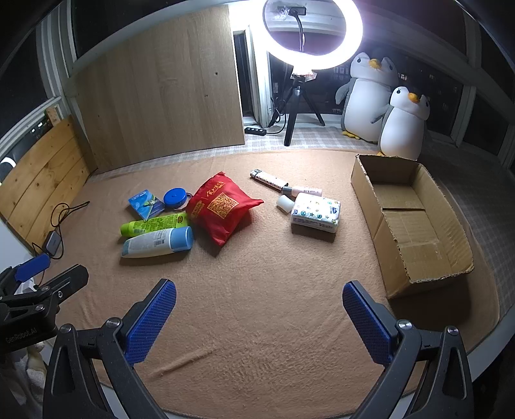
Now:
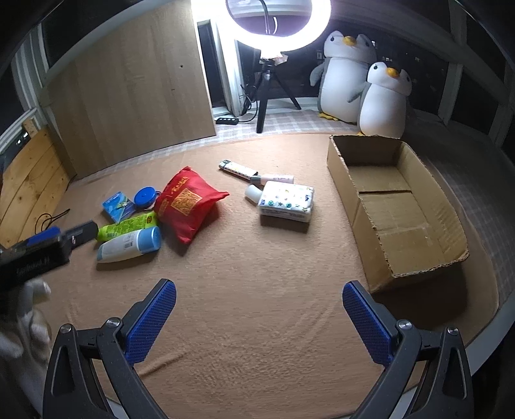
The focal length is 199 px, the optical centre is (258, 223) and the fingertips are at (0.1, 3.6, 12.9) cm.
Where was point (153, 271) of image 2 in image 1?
[183, 269]
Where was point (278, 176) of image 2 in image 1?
[308, 188]
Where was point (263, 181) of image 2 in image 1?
[294, 193]
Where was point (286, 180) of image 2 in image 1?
[315, 192]
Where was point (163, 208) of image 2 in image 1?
[197, 210]
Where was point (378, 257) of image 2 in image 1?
[397, 266]
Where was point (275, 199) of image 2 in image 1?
[306, 209]
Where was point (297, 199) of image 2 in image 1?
[326, 211]
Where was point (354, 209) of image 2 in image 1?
[377, 223]
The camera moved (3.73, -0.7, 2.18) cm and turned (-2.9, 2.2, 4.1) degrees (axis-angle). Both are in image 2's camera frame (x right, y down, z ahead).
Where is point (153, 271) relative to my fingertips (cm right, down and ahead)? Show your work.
Same point in image 1: (183, 269)
Lens distortion: too large to triangulate
Estimated depth ≈ 26.6 cm
Right of the camera ≈ -16.0 cm
Down from the camera ≈ 7.2 cm
From the fingertips = (right, down, depth) - fingertips = (-16.0, 7.2, 26.6) - (0.1, 3.6, 12.9) = (-16.1, 3.6, 13.7) cm
Between the fingers? no
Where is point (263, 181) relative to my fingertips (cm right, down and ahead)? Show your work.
Same point in image 1: (294, 193)
Lens distortion: small
Corrected for the turn = (294, 193) rotated by (2.9, -2.2, -4.1) degrees = (284, 181)
Parallax in x = 284 - 263 = 21 px
Pixels from centre = 284 - 258 = 26 px
Depth = (focal length · move right - pixels from centre · move ahead) / parallax = (199 · 3.73 - 26 · 2.18) / 21 = (742.27 - 56.68) / 21 = 685.59 / 21 = 32.6 cm
Right of the camera = (x - centre x) · depth / focal length = (263 - 258) · 32.6 / 199 = 0.8 cm
Down from the camera = (y - centre y) · depth / focal length = (181 - 223) · 32.6 / 199 = -6.9 cm
From the fingertips = (right, down, depth) - fingertips = (0.8, -6.9, 32.6) - (0.1, 3.6, 12.9) = (0.7, -10.5, 19.7) cm
Between the fingers? no
